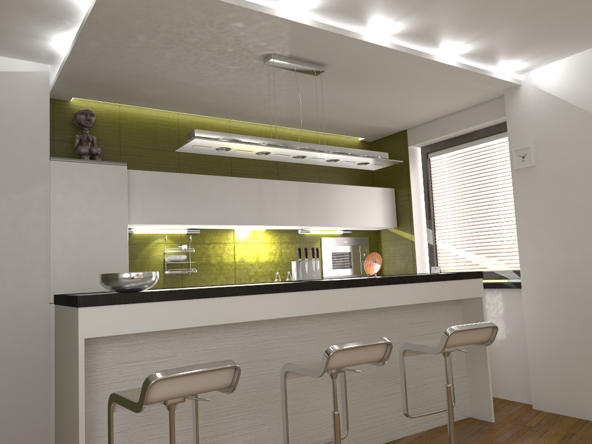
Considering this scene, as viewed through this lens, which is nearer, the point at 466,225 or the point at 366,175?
the point at 466,225

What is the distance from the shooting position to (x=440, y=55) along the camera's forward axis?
3833 millimetres

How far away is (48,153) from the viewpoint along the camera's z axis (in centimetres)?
359

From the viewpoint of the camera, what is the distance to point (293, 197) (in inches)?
192

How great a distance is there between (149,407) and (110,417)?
58 centimetres

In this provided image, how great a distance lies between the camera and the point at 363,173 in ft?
19.2

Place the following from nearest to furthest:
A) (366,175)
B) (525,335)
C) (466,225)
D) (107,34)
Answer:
(107,34), (525,335), (466,225), (366,175)

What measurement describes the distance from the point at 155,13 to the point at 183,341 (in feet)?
5.99

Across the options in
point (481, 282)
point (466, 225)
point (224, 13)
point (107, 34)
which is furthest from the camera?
point (466, 225)

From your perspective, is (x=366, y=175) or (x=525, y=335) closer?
(x=525, y=335)

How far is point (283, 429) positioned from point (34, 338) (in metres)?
1.89

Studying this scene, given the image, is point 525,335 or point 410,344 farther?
point 525,335

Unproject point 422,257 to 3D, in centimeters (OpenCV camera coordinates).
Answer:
(135, 38, 544)

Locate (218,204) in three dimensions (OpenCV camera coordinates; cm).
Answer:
(-67, -15, 443)

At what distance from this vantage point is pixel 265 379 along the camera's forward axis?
3.06 m

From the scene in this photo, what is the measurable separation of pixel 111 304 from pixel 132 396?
555 millimetres

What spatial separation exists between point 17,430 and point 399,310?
2.67 meters

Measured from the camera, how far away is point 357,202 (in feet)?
17.4

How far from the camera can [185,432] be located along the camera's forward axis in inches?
109

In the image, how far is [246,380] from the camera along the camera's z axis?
9.82 feet

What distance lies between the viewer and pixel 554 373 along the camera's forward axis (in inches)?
158

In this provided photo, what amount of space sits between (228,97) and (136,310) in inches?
91.2

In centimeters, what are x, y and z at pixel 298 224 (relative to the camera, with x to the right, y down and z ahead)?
(2, 2, 487)
